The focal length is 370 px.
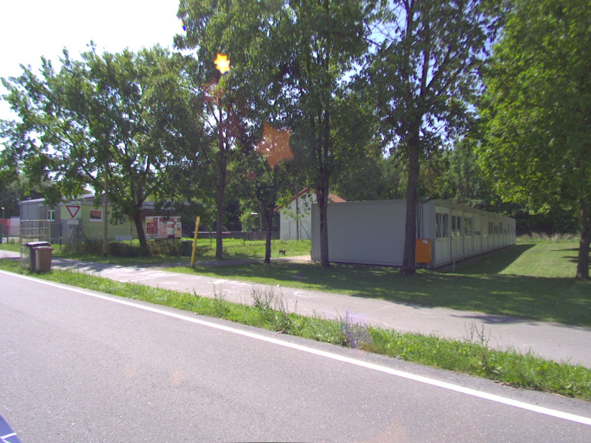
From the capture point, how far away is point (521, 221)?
5148 cm

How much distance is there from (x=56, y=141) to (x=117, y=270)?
16130mm

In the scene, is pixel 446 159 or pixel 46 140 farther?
pixel 46 140

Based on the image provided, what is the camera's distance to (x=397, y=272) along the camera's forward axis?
586 inches

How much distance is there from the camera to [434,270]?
15709mm

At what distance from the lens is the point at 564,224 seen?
52.5 m

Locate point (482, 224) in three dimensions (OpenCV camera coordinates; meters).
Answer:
(12.52, 0.20, 25.64)

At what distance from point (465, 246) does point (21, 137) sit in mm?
25752

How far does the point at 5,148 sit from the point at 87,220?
14240 mm

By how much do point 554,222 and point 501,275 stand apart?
50.8 metres

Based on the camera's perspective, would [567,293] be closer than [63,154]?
Yes

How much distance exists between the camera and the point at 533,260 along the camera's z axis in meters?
20.4

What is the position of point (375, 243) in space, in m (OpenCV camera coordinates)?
(3.65, 0.97, 17.22)

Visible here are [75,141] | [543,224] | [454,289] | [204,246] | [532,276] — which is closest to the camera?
[454,289]

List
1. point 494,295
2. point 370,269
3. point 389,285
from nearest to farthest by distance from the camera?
point 494,295 → point 389,285 → point 370,269

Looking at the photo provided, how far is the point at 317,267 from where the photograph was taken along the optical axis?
15362mm

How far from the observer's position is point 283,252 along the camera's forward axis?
27703 millimetres

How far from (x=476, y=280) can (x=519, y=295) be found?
3372 mm

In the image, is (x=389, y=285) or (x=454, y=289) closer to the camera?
(x=454, y=289)

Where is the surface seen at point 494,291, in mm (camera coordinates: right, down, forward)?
(4949, 1688, 9556)

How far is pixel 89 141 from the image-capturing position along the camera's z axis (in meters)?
24.1

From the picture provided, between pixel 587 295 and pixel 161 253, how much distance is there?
72.8ft

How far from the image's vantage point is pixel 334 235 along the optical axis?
60.2ft
